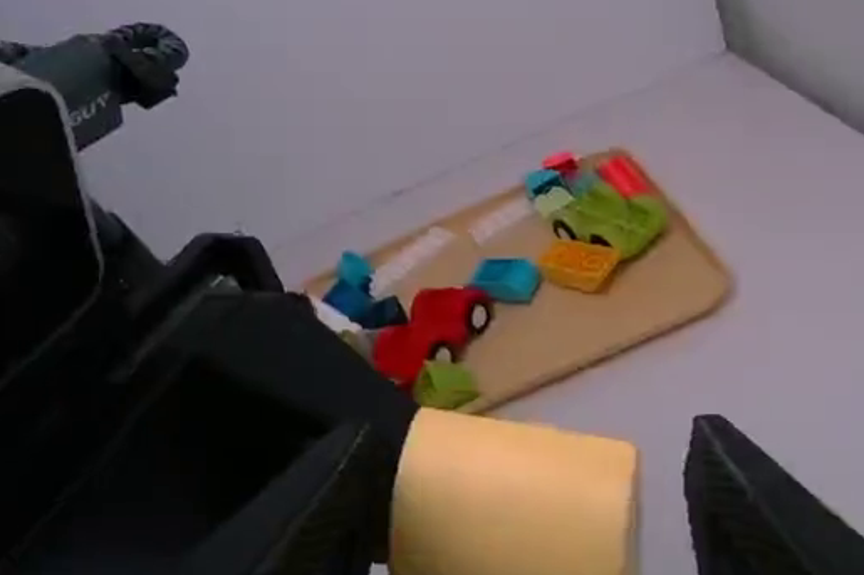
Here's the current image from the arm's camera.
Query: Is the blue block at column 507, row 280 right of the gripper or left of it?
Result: left
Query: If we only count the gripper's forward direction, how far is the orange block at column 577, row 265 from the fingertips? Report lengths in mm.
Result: around 375 mm
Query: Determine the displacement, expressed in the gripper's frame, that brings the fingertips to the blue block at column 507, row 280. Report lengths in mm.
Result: 21 mm left, 206 mm down, 383 mm forward
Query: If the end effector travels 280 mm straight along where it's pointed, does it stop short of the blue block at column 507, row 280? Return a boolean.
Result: true
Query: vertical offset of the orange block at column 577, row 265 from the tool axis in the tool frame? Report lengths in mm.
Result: 188 mm down
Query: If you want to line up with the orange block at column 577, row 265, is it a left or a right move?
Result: right
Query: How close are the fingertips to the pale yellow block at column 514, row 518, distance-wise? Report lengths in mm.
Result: around 15 mm
